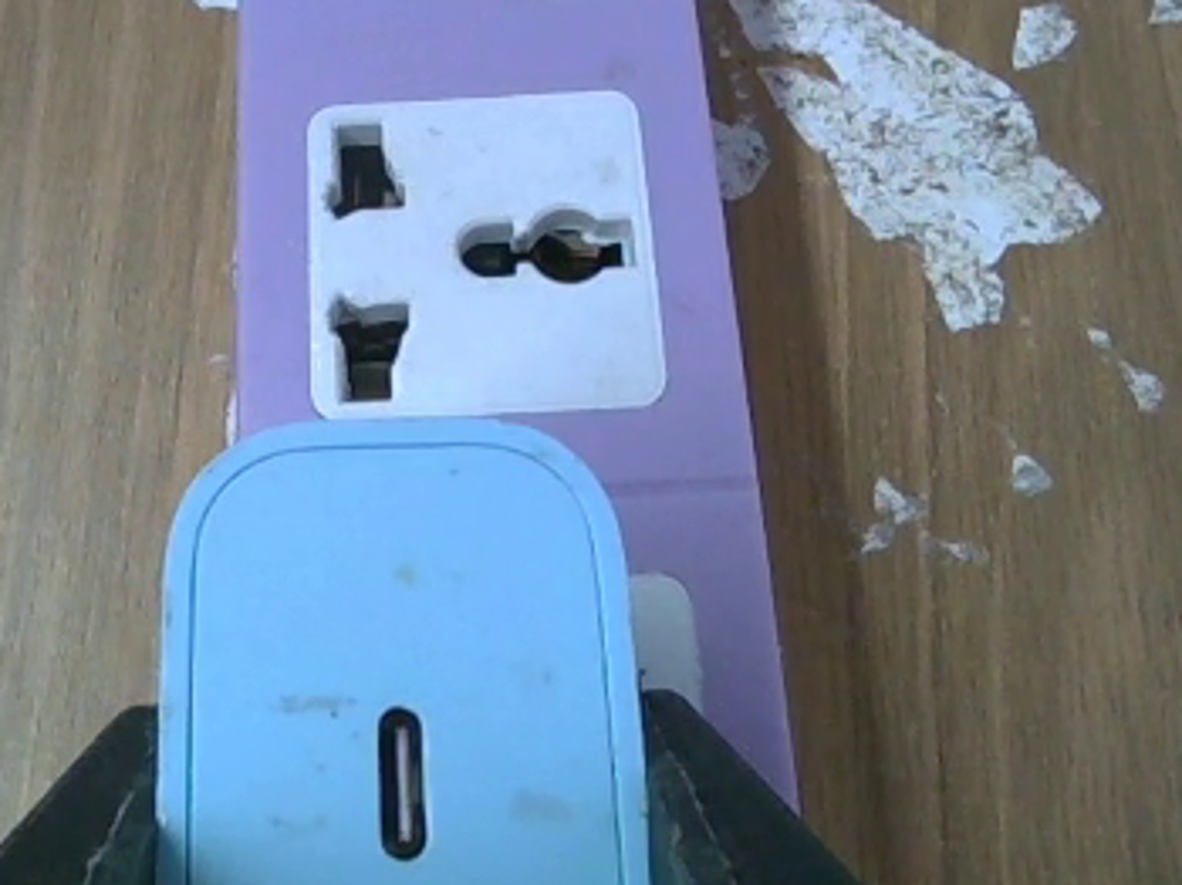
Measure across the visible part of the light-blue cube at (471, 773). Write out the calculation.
Real span ≈ 2.7 cm
Opposite edges: (160, 773), (643, 773)
Span in the image = 643 − 160 = 483 px
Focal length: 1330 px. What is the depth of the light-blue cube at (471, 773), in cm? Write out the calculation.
Depth = focal length × real span ÷ span in the image = 1330 × 2.7 ÷ 483 = 7.4 cm
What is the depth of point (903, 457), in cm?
15.1
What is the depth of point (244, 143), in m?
0.135
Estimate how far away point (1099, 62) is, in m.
0.167
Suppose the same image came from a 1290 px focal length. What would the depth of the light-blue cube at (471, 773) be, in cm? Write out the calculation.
Depth = focal length × real span ÷ span in the image = 1290 × 2.7 ÷ 483 = 7.2 cm
